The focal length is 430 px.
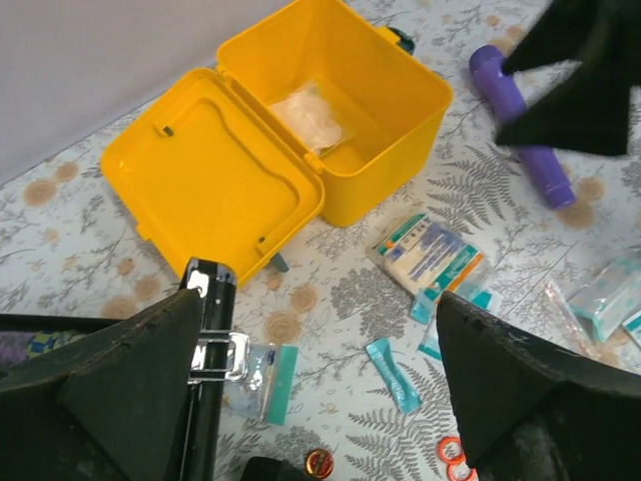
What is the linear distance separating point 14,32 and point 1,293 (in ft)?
0.923

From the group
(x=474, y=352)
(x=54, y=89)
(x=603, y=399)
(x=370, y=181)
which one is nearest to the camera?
(x=603, y=399)

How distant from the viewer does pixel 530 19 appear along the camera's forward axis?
63.4 cm

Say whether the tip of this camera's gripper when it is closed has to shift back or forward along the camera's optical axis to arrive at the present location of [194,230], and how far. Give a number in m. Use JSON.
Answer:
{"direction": "forward", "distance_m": 0.285}

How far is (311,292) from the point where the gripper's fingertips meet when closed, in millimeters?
329

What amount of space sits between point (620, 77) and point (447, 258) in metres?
0.273

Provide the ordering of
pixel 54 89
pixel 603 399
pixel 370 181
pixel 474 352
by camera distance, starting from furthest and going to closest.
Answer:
pixel 54 89 → pixel 370 181 → pixel 474 352 → pixel 603 399

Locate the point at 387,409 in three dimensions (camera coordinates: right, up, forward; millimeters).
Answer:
(66, -168, 425)

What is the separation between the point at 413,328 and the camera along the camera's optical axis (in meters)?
0.457

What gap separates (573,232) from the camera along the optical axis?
0.495 m

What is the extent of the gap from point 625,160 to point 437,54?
0.924 ft

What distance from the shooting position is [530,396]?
0.081 meters

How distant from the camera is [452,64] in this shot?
602 mm

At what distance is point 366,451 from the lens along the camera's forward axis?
0.410 meters

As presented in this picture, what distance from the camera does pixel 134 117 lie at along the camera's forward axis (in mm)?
579

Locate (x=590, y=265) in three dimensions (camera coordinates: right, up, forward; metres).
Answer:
(0.303, -0.028, 0.479)

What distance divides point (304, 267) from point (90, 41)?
35.9cm

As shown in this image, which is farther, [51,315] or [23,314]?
[51,315]

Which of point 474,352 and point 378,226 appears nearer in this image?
point 474,352

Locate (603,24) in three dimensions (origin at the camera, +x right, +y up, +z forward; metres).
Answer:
(0.139, 0.106, 0.211)

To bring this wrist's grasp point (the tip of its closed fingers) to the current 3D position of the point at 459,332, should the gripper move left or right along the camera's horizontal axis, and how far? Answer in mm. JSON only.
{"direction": "right", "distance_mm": 42}

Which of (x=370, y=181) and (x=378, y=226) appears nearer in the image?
(x=370, y=181)

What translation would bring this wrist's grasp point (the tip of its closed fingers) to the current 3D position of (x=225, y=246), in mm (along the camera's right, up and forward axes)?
(-90, 15, 272)

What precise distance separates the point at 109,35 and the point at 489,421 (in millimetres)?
569

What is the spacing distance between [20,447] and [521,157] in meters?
0.566

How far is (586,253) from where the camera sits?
48.4 cm

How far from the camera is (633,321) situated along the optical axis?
0.448 m
